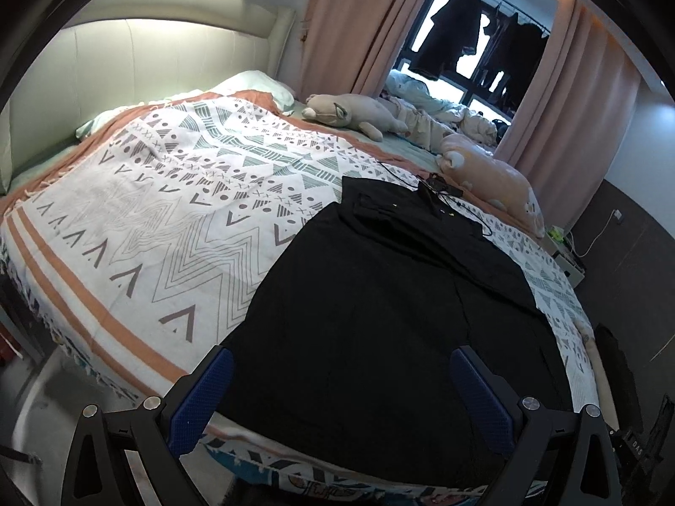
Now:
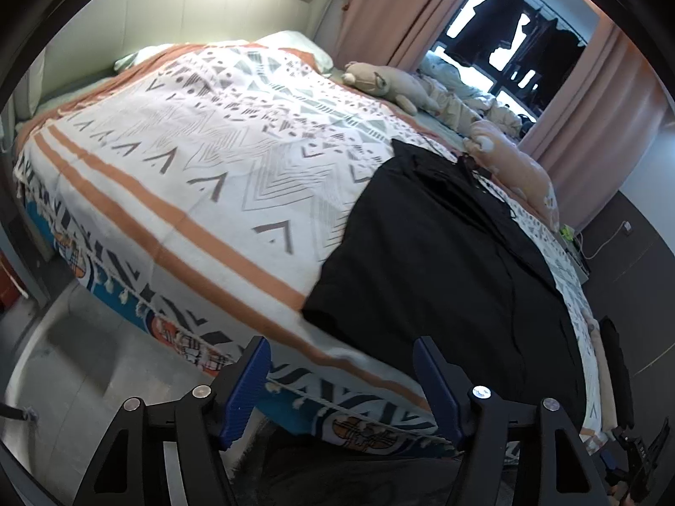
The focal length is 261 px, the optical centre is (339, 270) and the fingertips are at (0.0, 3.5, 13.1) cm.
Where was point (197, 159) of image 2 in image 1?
[121, 250]
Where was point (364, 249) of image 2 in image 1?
[260, 329]
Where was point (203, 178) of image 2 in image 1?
[121, 273]
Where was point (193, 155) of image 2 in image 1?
[119, 247]
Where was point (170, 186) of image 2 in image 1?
[98, 282]
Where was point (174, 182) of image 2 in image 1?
[101, 278]
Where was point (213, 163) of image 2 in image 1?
[133, 254]
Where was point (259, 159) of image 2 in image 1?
[175, 241]
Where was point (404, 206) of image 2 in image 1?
[327, 264]
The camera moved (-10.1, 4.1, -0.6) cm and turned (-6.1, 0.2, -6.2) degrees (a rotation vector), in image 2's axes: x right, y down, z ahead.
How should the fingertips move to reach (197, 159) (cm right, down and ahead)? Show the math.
Same point in image 1: (121, 250)
Lens distortion: too large to triangulate
Estimated depth ≈ 22.3 cm
Right of the camera ≈ -14.7 cm
Down from the camera ≈ -11.6 cm
Offset = (right, down, depth) − fingertips = (-14.7, -11.6, 22.3) − (0.0, 3.5, 13.1) = (-14.7, -15.1, 9.2) cm
Between the fingers? no
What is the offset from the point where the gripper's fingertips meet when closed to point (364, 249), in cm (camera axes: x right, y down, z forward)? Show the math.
Same point in image 1: (260, 329)
Lens distortion: small
Corrected for the turn = (260, 329) rotated by (6.1, -0.2, 6.2) degrees = (256, 292)
Parallax in x = 256 − 364 = -108 px
Pixels from centre = 256 − 339 = -83 px
Depth = (focal length × move right − pixels from centre × move ahead) ÷ parallax = (261 × (-10.1) − (-83) × (-0.6)) ÷ (-108) = (-2636.1 − 49.8) ÷ (-108) = -2685.9 ÷ (-108) = 24.9 cm
Right of the camera ≈ 2.5 cm
Down from the camera ≈ -2.1 cm
Offset = (right, down, depth) − fingertips = (2.5, -2.1, 24.9) − (0.0, 3.5, 13.1) = (2.5, -5.6, 11.8) cm
Between the fingers? no
